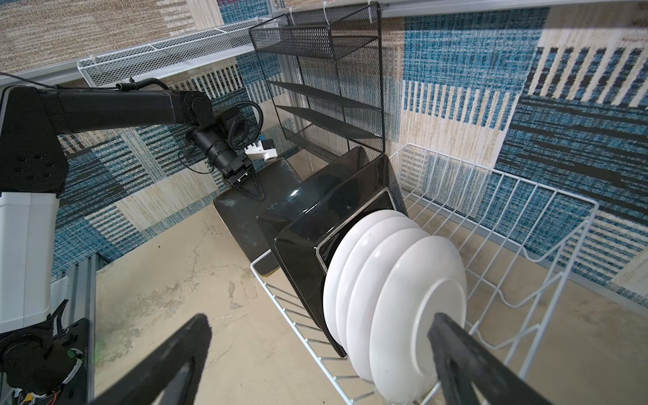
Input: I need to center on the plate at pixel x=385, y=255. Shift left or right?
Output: Right, as far as I can tell.
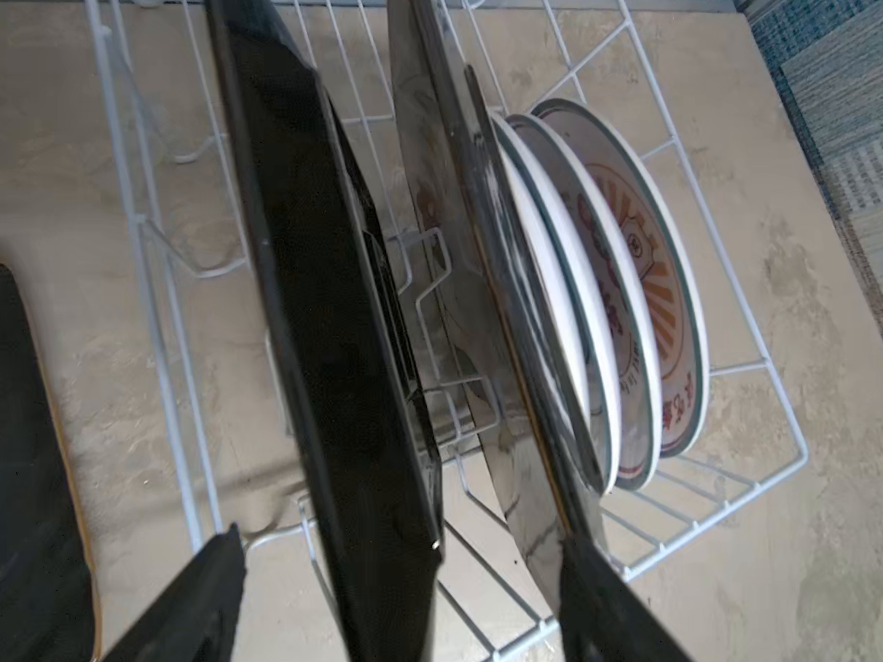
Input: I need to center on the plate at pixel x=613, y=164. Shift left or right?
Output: Right, as far as I can tell.
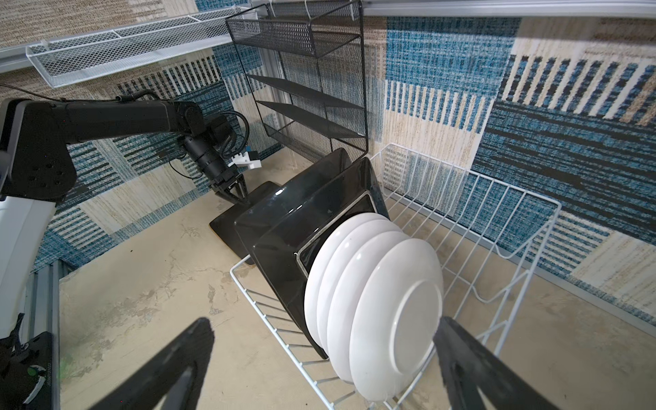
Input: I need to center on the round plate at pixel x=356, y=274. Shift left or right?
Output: Right, as far as I can tell.
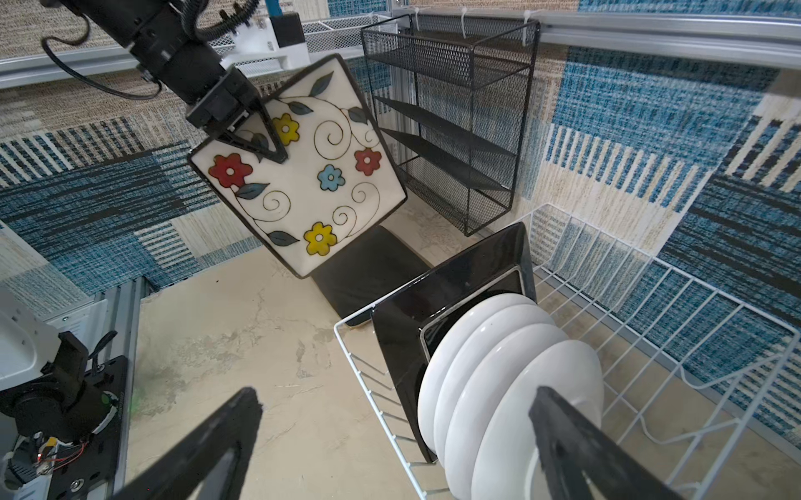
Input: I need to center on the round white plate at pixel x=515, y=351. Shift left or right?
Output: Right, as far as I can tell.
